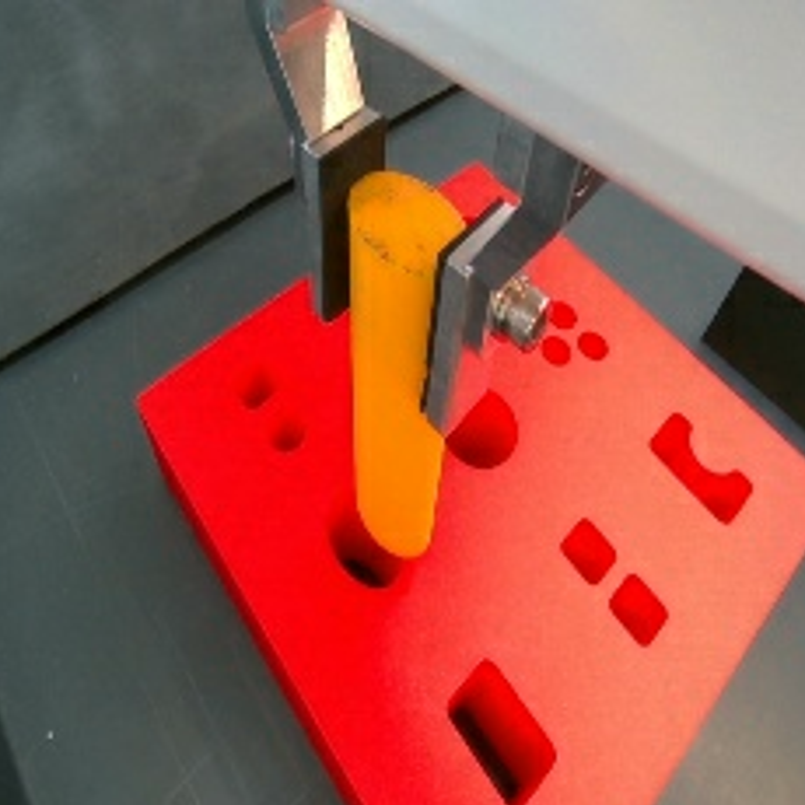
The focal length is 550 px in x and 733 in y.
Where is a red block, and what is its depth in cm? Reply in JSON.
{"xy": [502, 708], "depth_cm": 21.5}
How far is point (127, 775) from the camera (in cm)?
23.0
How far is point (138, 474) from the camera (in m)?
0.292
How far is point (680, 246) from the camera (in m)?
0.387
